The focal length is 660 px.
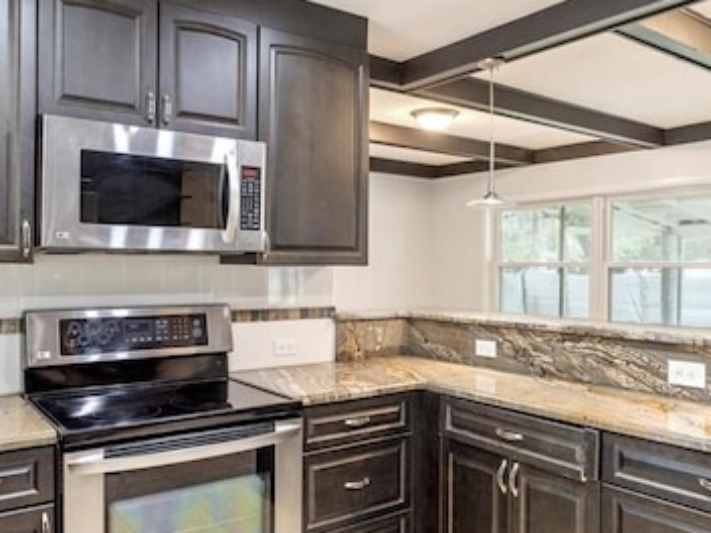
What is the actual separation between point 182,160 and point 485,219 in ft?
16.1

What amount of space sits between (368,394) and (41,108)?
5.01 ft

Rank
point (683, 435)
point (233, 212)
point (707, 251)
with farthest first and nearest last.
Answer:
point (707, 251)
point (233, 212)
point (683, 435)

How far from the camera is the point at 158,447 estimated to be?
2.02m

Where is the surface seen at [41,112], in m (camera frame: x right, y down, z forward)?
(-0.99, -0.49, 2.06)

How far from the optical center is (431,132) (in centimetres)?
529

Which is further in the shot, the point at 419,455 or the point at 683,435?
the point at 419,455

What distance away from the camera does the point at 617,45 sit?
3.16 meters

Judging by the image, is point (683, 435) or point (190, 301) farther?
point (190, 301)

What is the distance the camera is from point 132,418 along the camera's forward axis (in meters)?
2.05

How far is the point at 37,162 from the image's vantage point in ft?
6.74

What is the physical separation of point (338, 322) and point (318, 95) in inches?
43.5

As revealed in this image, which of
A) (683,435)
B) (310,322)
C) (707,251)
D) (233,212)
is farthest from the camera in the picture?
(707,251)

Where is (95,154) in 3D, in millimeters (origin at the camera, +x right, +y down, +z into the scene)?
(-848, -368, 2131)

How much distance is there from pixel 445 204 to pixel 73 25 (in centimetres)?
553

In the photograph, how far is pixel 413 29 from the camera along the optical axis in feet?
9.33

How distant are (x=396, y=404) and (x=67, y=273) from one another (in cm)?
138

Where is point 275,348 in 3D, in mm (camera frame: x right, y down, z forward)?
(-365, 371, 3004)

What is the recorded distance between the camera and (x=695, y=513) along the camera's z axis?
190 centimetres

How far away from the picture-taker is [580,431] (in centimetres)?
216

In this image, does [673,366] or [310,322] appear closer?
[673,366]

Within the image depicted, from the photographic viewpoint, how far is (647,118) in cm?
480

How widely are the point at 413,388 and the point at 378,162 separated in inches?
170
